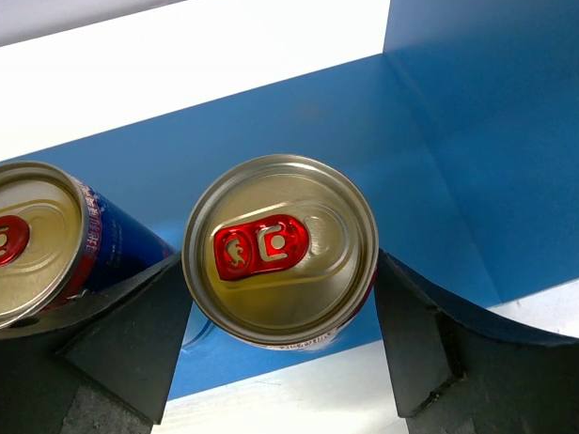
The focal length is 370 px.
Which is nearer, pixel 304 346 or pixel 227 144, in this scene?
pixel 304 346

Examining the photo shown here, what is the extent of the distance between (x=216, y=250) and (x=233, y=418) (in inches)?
5.44

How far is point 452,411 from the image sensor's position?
71mm

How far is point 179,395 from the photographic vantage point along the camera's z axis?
20.8 cm

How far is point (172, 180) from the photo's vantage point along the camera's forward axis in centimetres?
25.5

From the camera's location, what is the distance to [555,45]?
11.7cm

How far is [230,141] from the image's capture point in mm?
261

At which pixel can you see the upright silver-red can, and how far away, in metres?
(278,247), 0.113 metres

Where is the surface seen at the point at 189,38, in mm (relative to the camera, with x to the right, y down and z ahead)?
(-84, -150, 308)

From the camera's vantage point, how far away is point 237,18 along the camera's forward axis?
31.1cm

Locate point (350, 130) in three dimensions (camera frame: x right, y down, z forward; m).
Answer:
(0.042, -0.060, 0.254)

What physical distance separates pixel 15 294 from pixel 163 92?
0.752 feet

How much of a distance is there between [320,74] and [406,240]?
0.140 m

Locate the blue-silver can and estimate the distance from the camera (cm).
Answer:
(31, 238), 10.0 cm

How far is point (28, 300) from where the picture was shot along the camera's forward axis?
9.5 centimetres

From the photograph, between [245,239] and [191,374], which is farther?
[191,374]

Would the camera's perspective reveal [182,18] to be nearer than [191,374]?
No

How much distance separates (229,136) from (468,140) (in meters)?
0.155

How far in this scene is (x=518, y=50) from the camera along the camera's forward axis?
0.134 metres
